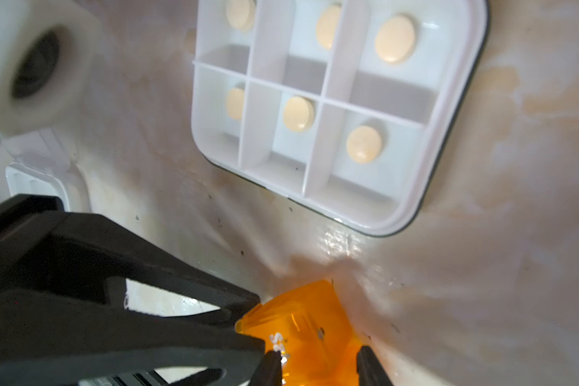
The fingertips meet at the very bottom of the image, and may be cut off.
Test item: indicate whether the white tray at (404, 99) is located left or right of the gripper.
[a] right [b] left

[a]

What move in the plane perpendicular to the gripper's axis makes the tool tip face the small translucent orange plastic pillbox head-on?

Left 0.7 centimeters, up 1.1 centimeters

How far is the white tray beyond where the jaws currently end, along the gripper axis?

2.7 centimeters

